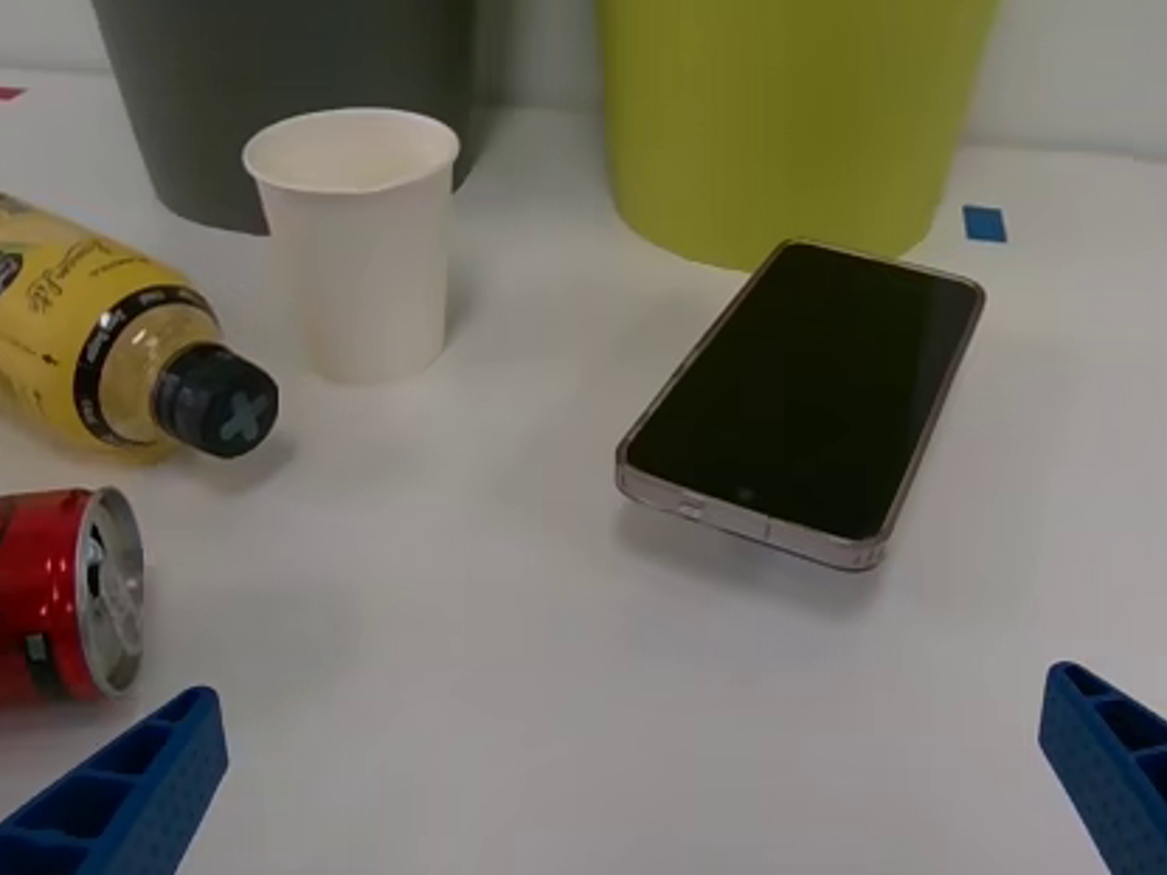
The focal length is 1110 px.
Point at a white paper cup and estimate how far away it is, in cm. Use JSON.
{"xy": [358, 240], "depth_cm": 36.1}
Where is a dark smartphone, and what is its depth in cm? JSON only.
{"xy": [811, 403], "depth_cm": 33.6}
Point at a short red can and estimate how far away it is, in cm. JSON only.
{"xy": [43, 595], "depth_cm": 25.5}
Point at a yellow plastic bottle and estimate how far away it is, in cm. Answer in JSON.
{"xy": [94, 319], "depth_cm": 33.1}
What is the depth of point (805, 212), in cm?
46.8
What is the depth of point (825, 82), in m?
0.430
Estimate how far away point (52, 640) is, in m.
0.255
